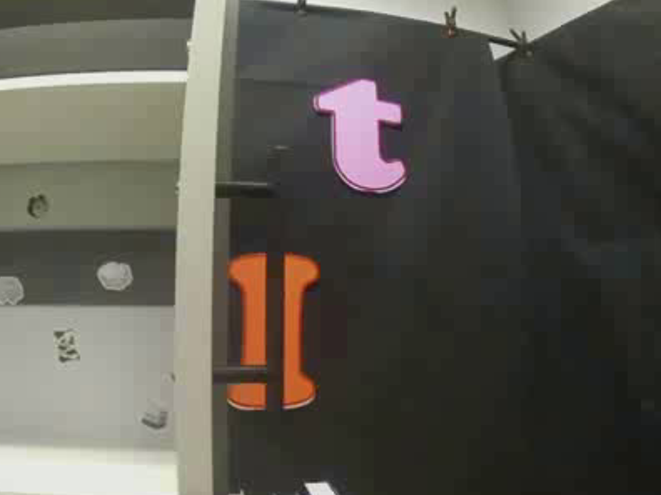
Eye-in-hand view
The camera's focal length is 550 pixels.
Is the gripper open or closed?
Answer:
I can't tell, because no gripper fingers are clearly visible.
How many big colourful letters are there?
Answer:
There are two big colourful letters.
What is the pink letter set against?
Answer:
It is against a plain black sheet, which looks like cloth.
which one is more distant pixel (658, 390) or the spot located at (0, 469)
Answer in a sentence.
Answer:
It would be pixel (658, 390).
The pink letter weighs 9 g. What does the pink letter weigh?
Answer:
9 g
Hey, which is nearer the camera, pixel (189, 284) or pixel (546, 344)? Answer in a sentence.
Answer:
Pixel (189, 284) is the nearer one.
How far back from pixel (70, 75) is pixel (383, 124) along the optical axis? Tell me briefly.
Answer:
by 67.6 centimeters
